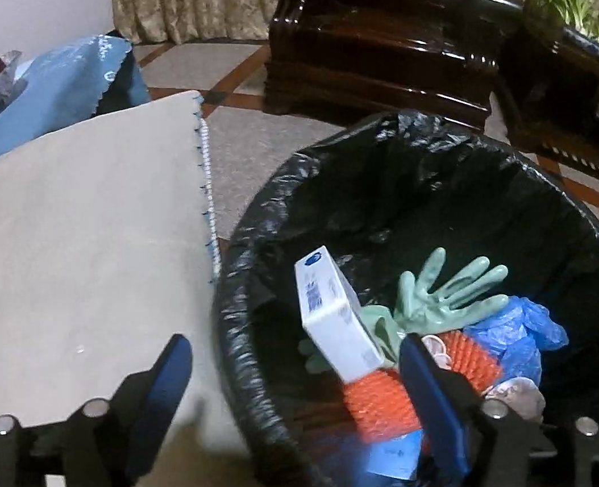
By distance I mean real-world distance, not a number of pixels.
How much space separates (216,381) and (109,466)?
0.158 m

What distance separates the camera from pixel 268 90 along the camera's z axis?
1.207 meters

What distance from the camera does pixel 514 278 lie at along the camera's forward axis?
0.296 meters

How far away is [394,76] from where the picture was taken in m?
1.003

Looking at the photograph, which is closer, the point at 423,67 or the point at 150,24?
the point at 423,67

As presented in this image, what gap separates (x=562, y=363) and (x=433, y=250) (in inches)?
6.91

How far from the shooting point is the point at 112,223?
282 millimetres

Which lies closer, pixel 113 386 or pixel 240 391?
pixel 240 391

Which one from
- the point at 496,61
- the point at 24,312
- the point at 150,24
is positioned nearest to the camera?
the point at 24,312

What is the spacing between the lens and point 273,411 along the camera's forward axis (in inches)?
6.51

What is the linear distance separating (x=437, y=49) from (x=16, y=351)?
118.1cm

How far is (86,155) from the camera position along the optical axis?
1.142 ft

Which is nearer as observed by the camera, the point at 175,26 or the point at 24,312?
the point at 24,312

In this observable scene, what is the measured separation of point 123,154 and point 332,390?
31.9cm

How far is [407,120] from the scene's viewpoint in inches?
11.24

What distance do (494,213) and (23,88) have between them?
90.9 centimetres

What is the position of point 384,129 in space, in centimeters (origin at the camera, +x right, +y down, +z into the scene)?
(7.3, -9.8, 28.4)

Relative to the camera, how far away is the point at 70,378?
0.194 meters

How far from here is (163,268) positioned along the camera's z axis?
0.828ft

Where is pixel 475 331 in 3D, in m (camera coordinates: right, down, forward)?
(0.158, 0.077, 0.279)

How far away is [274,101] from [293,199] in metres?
1.124

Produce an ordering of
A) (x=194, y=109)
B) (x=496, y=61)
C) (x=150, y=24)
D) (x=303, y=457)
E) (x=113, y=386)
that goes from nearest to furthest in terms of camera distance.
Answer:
1. (x=303, y=457)
2. (x=113, y=386)
3. (x=194, y=109)
4. (x=496, y=61)
5. (x=150, y=24)

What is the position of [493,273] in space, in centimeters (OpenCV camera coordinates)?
(18.5, 2.8, 29.6)
